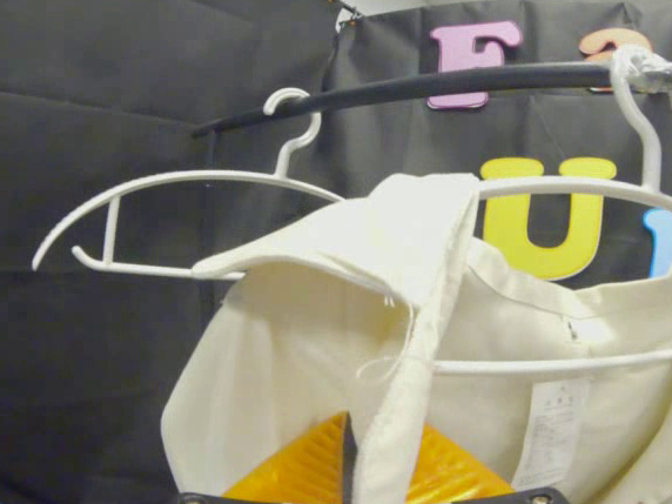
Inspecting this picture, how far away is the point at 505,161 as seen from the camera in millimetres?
881

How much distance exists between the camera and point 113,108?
0.715m

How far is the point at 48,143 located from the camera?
0.608 m

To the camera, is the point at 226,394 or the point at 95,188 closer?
the point at 226,394

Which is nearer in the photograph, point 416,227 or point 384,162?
point 416,227

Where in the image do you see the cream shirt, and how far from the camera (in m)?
(308, 349), 0.159 m

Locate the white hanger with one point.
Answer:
(553, 189)

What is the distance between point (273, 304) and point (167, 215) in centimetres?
81.8

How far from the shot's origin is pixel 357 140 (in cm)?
116.7

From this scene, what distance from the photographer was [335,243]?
123 millimetres

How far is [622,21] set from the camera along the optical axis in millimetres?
617

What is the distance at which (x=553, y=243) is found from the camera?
75.0 centimetres

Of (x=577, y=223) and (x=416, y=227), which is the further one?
(x=577, y=223)

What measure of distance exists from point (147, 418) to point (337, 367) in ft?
3.259

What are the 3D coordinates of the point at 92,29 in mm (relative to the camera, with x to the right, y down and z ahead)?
(-618, -590, 613)

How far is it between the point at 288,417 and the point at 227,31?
1164 mm

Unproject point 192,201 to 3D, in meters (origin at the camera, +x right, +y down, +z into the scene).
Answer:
(-0.372, -0.141, 0.908)

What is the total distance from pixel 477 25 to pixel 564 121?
1.669ft

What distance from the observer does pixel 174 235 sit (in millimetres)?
879
